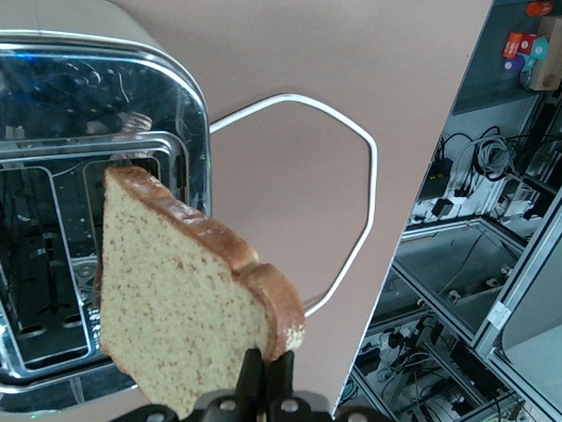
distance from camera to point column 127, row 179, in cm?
20.8 centimeters.

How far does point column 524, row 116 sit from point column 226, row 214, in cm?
170.2 centimeters.

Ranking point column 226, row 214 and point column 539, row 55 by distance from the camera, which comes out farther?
Point column 539, row 55.

